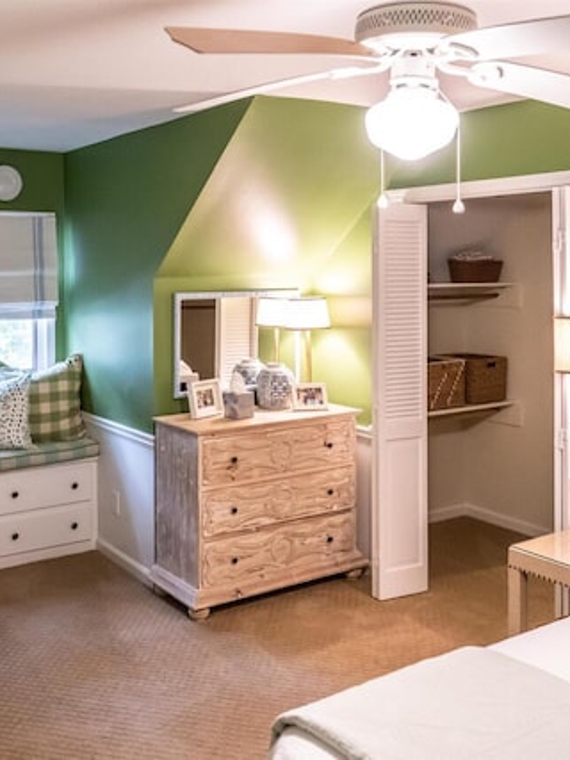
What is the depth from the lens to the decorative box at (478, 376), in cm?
521.9
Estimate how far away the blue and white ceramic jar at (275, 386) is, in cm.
453.9
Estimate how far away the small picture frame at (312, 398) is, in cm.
455.1
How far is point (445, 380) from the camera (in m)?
5.000
